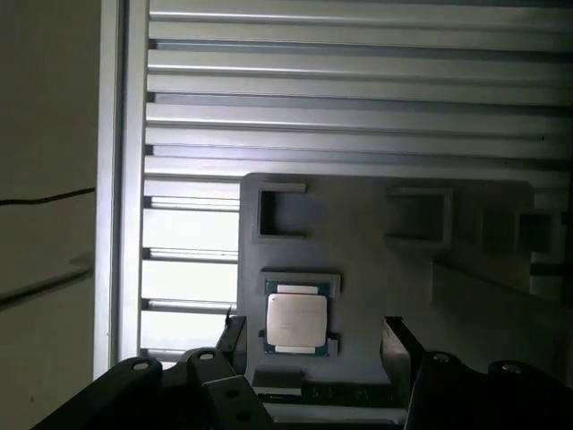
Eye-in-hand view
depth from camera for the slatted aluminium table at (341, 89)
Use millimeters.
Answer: roughly 264 mm
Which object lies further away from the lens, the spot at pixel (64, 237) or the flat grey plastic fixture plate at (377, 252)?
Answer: the spot at pixel (64, 237)
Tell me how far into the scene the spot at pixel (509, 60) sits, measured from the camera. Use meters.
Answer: roughly 0.260 m
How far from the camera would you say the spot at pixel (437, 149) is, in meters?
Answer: roughly 0.264 m
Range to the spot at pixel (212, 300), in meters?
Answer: roughly 0.273 m
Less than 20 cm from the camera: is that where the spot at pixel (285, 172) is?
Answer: no
